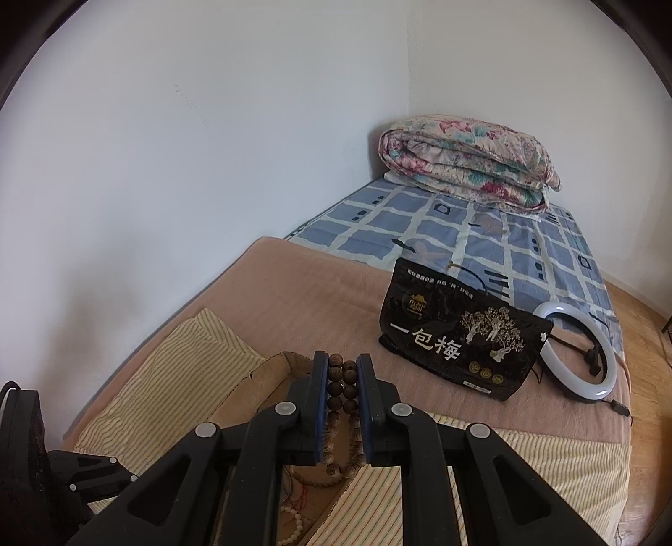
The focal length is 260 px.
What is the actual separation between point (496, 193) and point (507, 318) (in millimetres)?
784

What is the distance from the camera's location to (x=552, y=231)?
740mm

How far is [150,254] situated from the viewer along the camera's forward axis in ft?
1.287

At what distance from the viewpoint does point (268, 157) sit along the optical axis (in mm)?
556

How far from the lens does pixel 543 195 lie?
68.8 centimetres

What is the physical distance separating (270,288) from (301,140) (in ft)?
1.397

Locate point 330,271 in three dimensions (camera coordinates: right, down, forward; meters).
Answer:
(-0.017, -0.043, 0.551)

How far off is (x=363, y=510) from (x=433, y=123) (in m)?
1.097

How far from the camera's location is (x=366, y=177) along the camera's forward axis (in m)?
1.014

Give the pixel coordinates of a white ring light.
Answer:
[588, 353]

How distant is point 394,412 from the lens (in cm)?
7.2

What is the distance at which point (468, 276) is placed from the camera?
54.9cm

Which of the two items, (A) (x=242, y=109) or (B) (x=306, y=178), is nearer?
(A) (x=242, y=109)

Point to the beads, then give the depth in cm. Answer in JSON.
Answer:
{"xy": [347, 391], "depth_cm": 10.8}

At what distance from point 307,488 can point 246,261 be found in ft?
1.620

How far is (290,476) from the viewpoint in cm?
25.1

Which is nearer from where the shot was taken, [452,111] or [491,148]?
[491,148]

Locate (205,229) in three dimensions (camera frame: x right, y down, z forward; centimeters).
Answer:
(-28.4, -13.2, 49.1)
